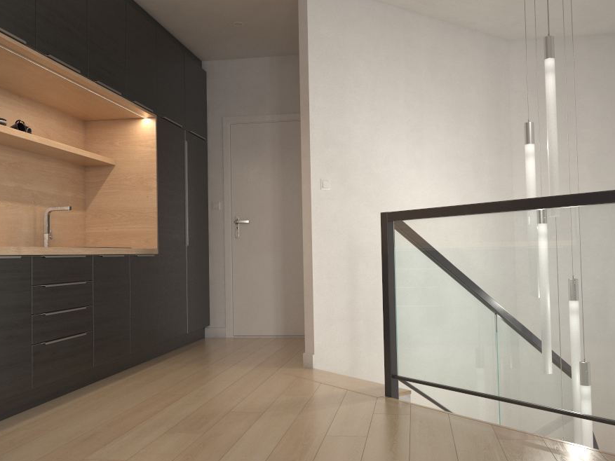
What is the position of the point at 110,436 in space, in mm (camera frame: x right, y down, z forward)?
(-862, 904, 2751)

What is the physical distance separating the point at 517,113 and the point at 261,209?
254 cm

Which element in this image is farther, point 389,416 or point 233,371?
point 233,371

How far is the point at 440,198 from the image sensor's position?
503 centimetres

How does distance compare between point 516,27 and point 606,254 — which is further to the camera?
point 516,27

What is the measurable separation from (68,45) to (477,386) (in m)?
2.95

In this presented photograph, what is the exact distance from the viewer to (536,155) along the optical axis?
5.57 meters

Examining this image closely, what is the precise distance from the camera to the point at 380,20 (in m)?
4.73

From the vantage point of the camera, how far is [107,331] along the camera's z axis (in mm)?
4048

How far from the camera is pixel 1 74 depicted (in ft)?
12.2

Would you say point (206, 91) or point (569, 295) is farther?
point (206, 91)

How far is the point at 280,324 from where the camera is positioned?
5915 millimetres

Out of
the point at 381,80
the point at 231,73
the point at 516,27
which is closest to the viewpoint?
the point at 381,80

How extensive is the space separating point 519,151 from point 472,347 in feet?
10.4

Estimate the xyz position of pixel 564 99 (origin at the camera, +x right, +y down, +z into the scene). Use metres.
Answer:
(2.32, -1.18, 5.54)

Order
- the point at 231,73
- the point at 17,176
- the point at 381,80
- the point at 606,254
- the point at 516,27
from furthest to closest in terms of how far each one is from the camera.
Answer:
the point at 231,73 > the point at 516,27 > the point at 381,80 > the point at 17,176 > the point at 606,254

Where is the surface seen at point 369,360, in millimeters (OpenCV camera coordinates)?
(456, 949, 4527)

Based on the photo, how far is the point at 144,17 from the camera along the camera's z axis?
4841mm

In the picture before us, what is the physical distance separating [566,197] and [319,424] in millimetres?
1471

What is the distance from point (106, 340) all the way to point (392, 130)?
254 centimetres

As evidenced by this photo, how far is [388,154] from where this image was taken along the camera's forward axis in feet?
15.5

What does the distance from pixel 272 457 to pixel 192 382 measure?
5.26 ft

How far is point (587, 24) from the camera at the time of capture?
207 inches
